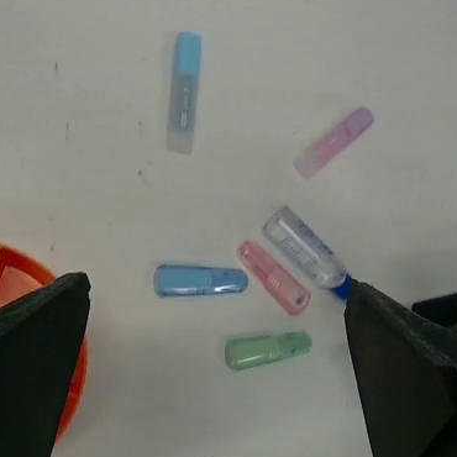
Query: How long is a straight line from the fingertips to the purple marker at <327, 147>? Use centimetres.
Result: 38.6
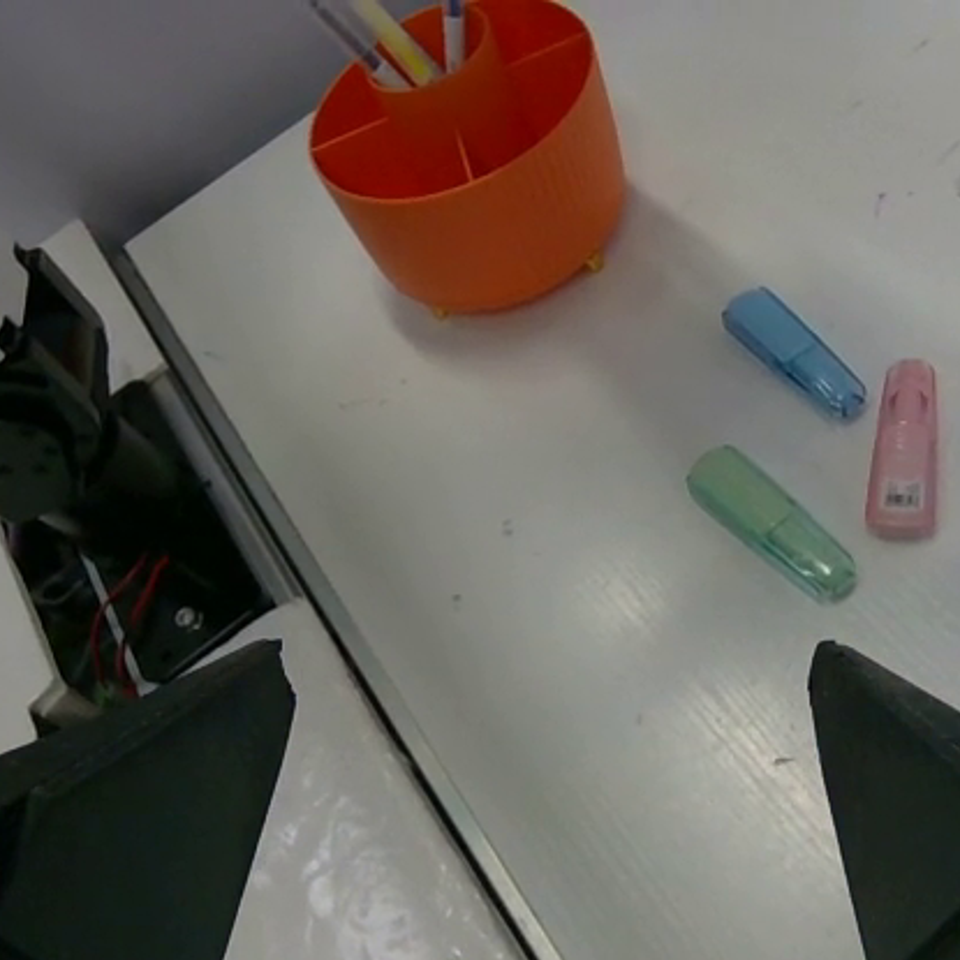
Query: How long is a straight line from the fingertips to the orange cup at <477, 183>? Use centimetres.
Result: 31.2
